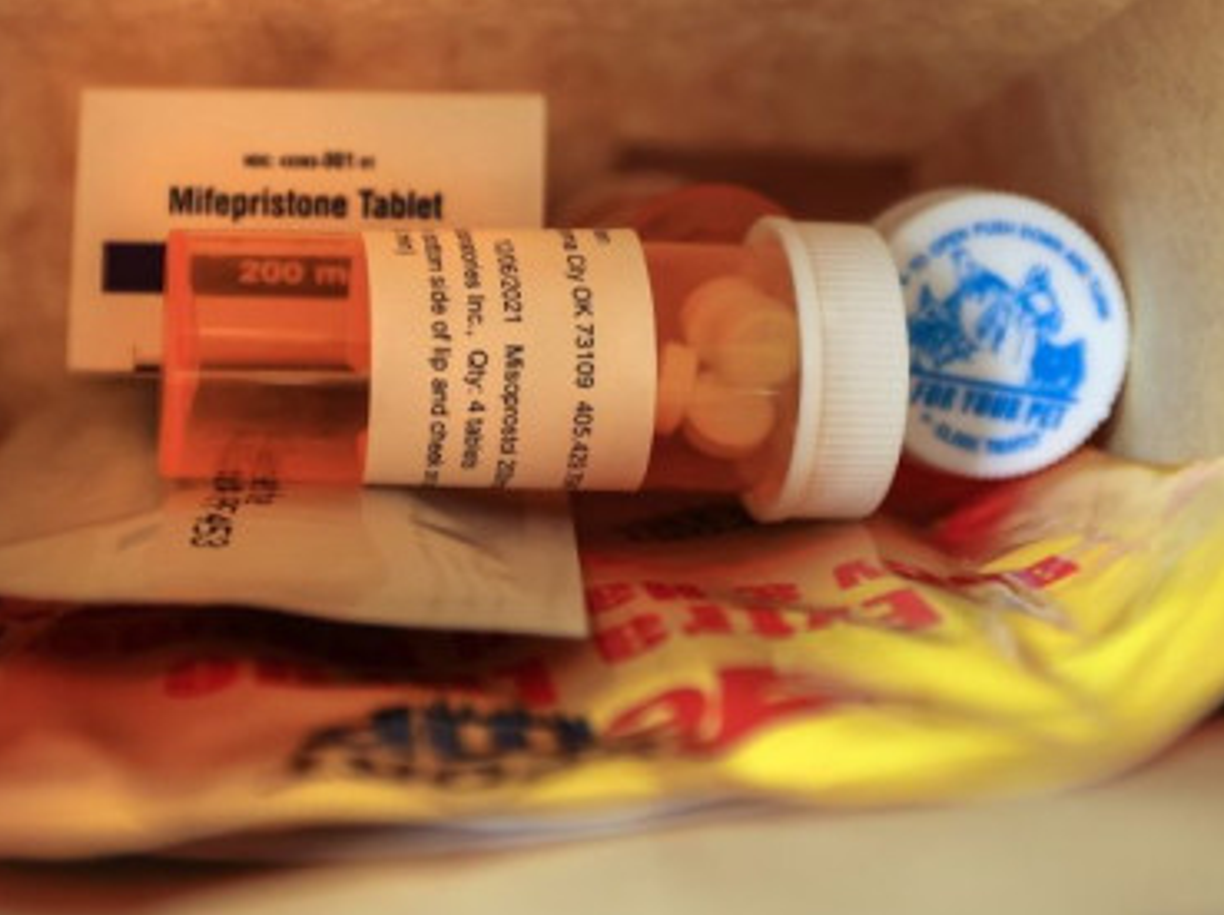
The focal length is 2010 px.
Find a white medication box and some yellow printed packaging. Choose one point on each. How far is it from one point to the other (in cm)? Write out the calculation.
White medication box: at (276, 183), depth ≈ 22.4 cm
Yellow printed packaging: at (602, 717), depth ≈ 17.2 cm
Difference across the image ≈ 6.1 cm
Depth difference = 22.4 - 17.2 = 5.2 cm
Straight-line distance = √(difference across the image² + depth difference²) = √(6.1² + 5.2²) = 8.0 cm
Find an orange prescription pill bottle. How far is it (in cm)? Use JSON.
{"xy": [539, 359], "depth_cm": 19.7}
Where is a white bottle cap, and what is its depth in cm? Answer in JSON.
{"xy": [840, 372], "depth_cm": 20.0}
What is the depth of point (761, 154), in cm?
24.8
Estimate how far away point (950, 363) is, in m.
0.211
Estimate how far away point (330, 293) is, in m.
0.210
